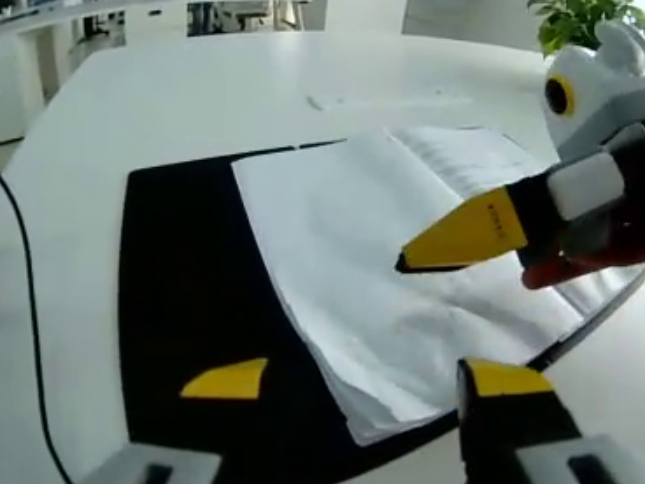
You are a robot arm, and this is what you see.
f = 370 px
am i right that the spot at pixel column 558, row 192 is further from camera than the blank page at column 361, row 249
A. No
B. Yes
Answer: A
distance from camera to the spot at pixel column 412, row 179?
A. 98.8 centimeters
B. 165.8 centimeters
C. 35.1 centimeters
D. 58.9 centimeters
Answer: C
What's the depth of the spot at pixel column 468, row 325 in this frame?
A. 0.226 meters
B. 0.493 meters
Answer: A
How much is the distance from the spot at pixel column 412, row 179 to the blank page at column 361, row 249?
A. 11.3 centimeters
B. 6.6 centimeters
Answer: A
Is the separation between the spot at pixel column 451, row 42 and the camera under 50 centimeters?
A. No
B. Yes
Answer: A
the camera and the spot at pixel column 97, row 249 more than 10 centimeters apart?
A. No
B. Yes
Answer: B
